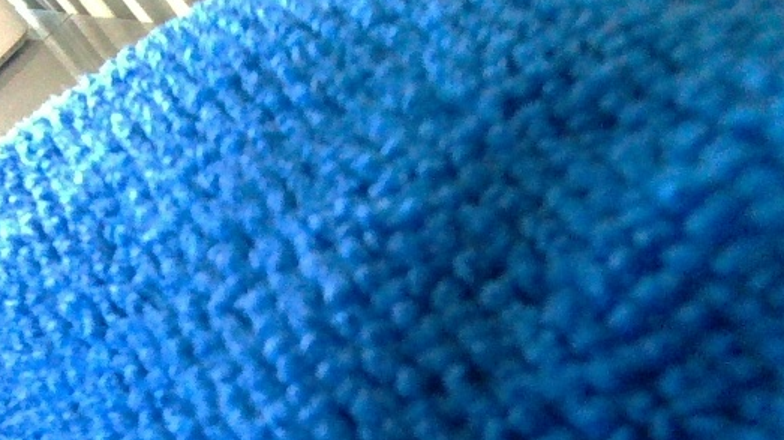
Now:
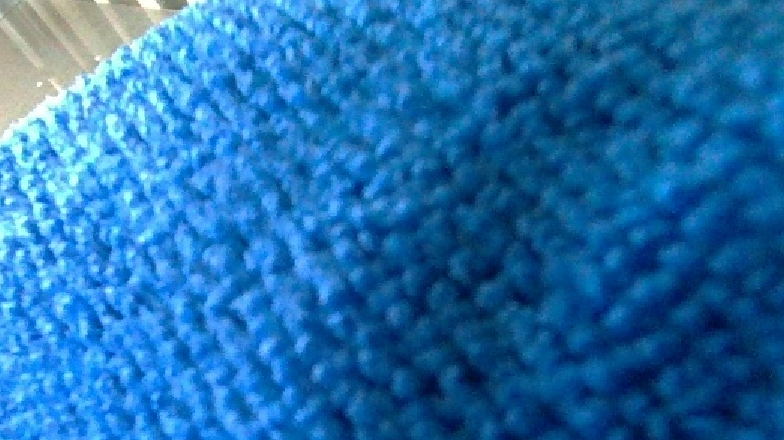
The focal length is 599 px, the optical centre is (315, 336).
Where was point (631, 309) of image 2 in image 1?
moved
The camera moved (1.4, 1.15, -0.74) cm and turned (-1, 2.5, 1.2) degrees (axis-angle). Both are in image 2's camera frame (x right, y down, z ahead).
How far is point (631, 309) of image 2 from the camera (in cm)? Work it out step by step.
In image 1: it moved, so can't triangulate
Depth ≈ 4.7 cm
